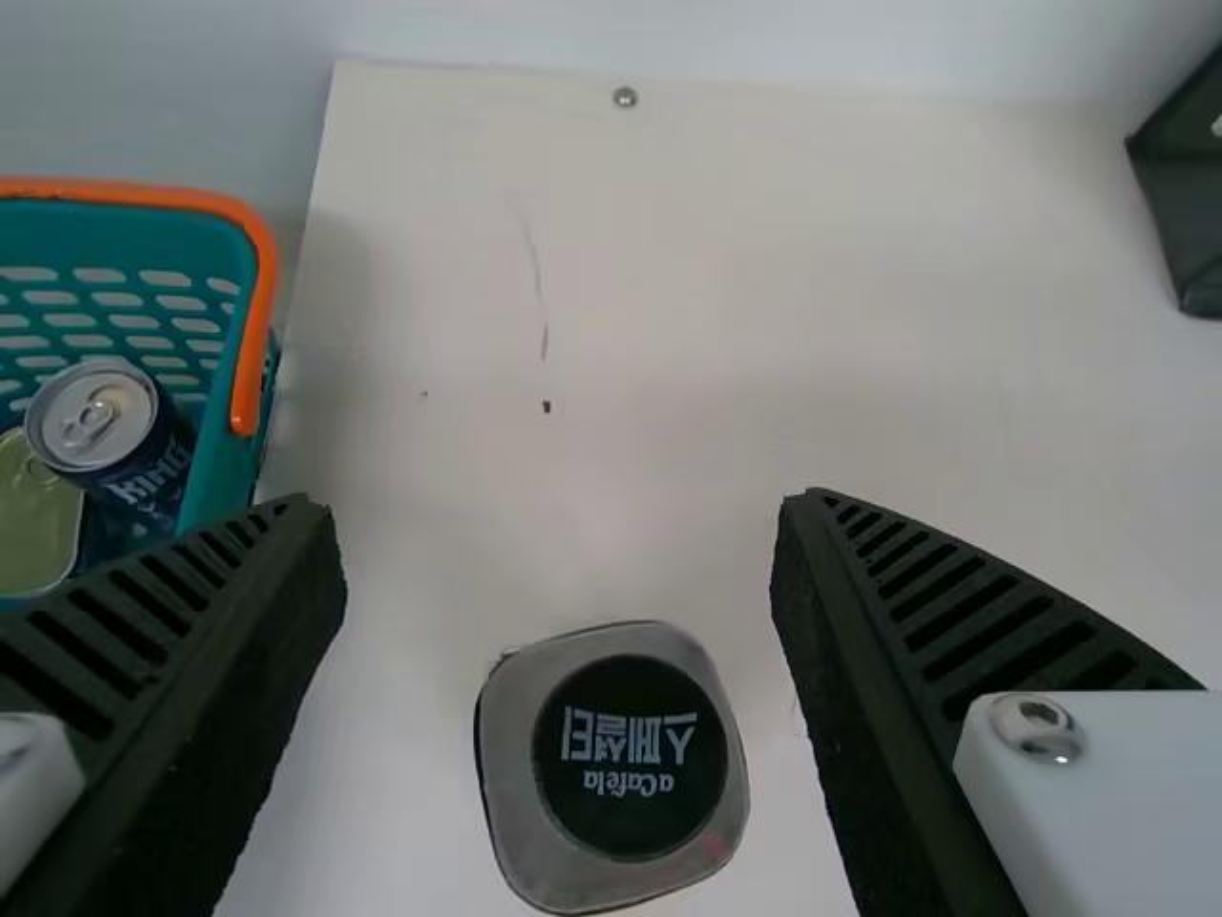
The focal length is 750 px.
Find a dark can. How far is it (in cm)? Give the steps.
Position in the image: (104, 425)
Opposite edges: (88, 489), (151, 380)
Apparent span = √((151 − 88)² + (489 − 380)²) = 126 px
Actual span ≈ 5.4 cm
Depth = focal length × actual span / apparent span = 750 × 5.4 / 126 = 32.1 cm
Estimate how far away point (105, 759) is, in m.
0.068
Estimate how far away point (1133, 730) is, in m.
0.065
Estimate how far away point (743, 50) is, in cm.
43.2
